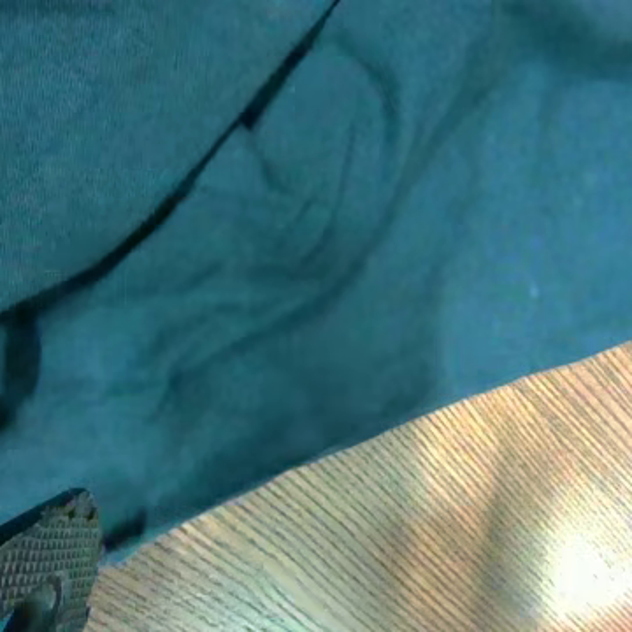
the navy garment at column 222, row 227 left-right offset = 29 mm left.
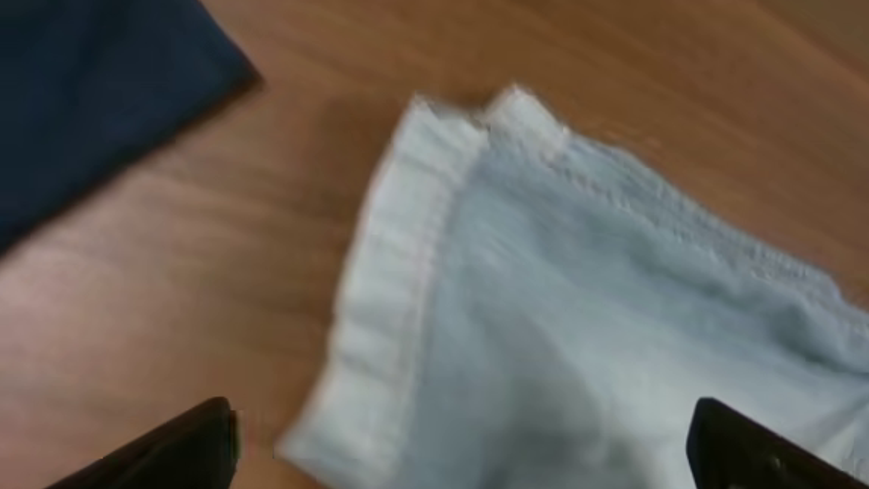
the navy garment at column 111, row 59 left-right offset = 128 mm left.
